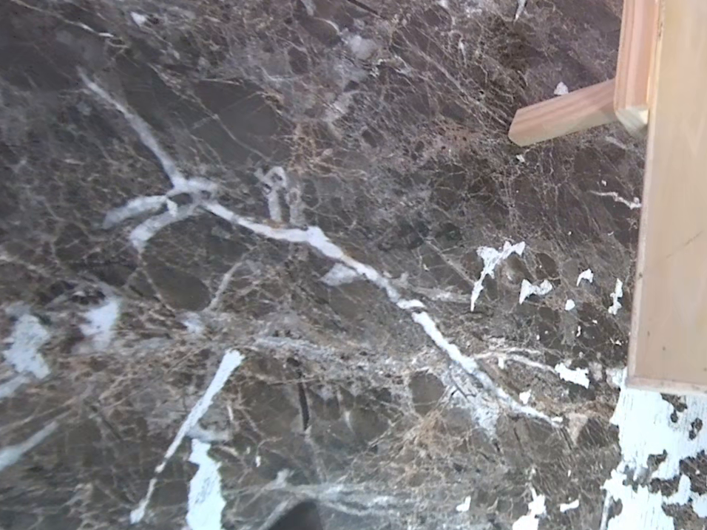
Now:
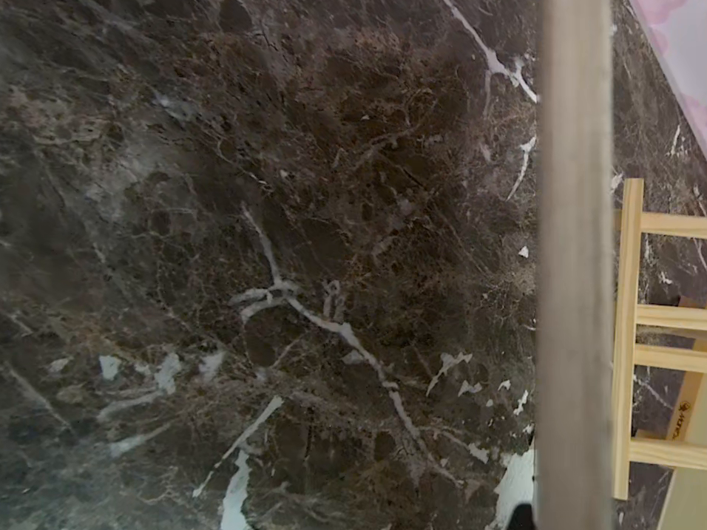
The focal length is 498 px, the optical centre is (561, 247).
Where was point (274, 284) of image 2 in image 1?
[175, 187]
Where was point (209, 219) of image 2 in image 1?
[27, 101]
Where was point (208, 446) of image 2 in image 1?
[136, 444]
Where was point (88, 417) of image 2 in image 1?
out of view
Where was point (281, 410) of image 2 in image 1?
[244, 370]
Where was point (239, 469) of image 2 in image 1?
[199, 466]
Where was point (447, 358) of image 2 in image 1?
[488, 253]
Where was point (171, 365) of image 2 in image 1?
[29, 334]
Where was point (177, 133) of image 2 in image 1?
out of view
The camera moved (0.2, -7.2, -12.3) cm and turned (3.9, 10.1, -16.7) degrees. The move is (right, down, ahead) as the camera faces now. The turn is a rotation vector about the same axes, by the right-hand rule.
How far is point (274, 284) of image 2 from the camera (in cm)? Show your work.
Same point in image 1: (175, 187)
Lens distortion: small
Corrected for the turn = (175, 187) rotated by (-3.9, -10.1, 16.7) degrees = (56, 75)
Shift in x = 56 − 274 = -218 px
Pixels from centre = 56 − 561 = -505 px
Depth = (focal length × move right − pixels from centre × move ahead) / shift = (498 × 0.2 − (-505) × (-12.3)) / (-218) = (99.6 − 6211.5) / (-218) = -6111.9 / (-218) = 28.0 cm
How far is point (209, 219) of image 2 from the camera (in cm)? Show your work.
Same point in image 1: (27, 101)
Lens distortion: small, but non-square pixels can throw off triangulation
Depth ≈ 25.5 cm
